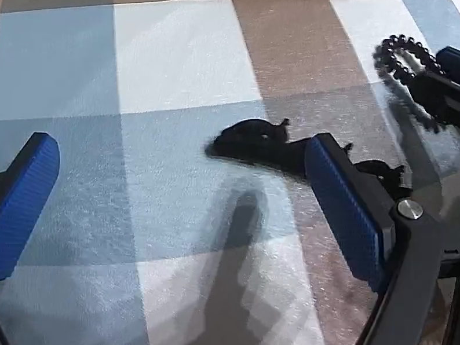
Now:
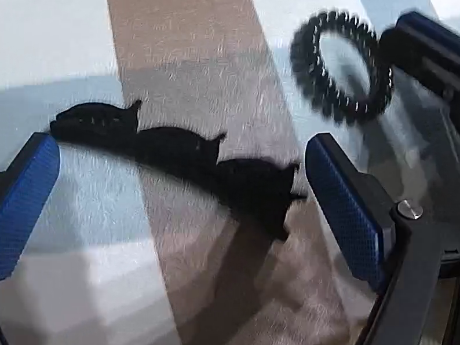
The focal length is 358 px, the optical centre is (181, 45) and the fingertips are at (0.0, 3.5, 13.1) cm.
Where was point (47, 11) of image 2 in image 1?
[195, 49]
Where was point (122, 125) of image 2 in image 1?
[273, 139]
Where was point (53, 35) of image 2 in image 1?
[203, 68]
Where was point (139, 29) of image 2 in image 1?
[274, 67]
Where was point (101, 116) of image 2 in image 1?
[257, 131]
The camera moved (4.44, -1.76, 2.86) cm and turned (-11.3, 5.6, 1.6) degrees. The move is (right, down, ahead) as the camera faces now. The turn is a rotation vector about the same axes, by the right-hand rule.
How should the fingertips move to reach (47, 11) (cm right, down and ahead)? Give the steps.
Same point in image 1: (195, 49)
Lens distortion: small
With the camera's turn undone = (195, 49) rotated by (11.3, -5.6, -1.6) degrees = (159, -22)
Disparity in x = 159 - 47 = 112 px
Pixels from centre = 159 - 181 = -22 px
Depth = (focal length · move right - pixels from centre · move ahead) / disparity = (358 · 4.44 - (-22) · 2.86) / 112 = (1589.52 - (-62.92)) / 112 = 1652.44 / 112 = 14.8 cm
Right of the camera ≈ -5.8 cm
Down from the camera ≈ -1.5 cm
From the fingertips = (right, down, depth) - fingertips = (-5.8, -1.5, 14.8) - (0.0, 3.5, 13.1) = (-5.8, -5.0, 1.7) cm
If I closed now, would that point be between the fingertips? no
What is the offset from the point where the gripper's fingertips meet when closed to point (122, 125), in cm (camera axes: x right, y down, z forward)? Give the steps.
Same point in image 1: (273, 139)
Lens distortion: small
With the camera's turn undone = (273, 139) rotated by (11.3, -5.6, -1.6) degrees = (236, 63)
Disparity in x = 236 - 122 = 114 px
Pixels from centre = 236 - 181 = 55 px
Depth = (focal length · move right - pixels from centre · move ahead) / disparity = (358 · 4.44 - 55 · 2.86) / 114 = (1589.52 - 157.3) / 114 = 1432.22 / 114 = 12.6 cm
Right of the camera = (x - centre x) · depth / focal length = (122 - 181) · 12.6 / 358 = -2.1 cm
Down from the camera = (y - centre y) · depth / focal length = (125 - 45) · 12.6 / 358 = 2.8 cm
From the fingertips = (right, down, depth) - fingertips = (-2.1, 2.8, 12.6) - (0.0, 3.5, 13.1) = (-2.1, -0.7, -0.5) cm
If I closed now, would that point be between the fingertips? maybe
